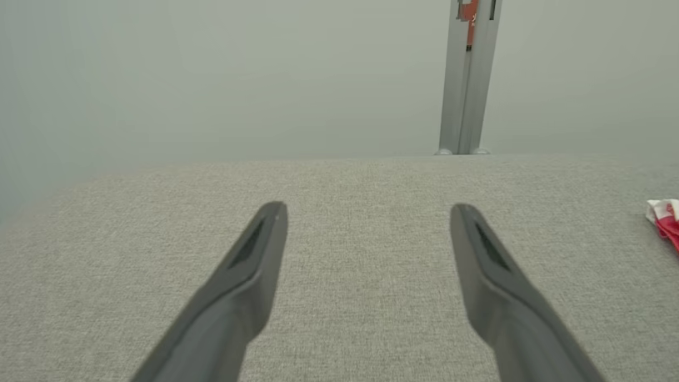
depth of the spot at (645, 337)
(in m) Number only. 0.220
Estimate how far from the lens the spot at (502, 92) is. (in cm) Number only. 70.6
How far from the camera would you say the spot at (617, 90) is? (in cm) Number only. 69.5
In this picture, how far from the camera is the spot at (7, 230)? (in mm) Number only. 381
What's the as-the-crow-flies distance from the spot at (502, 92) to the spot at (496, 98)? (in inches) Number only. 0.5
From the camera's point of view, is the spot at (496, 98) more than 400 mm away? Yep
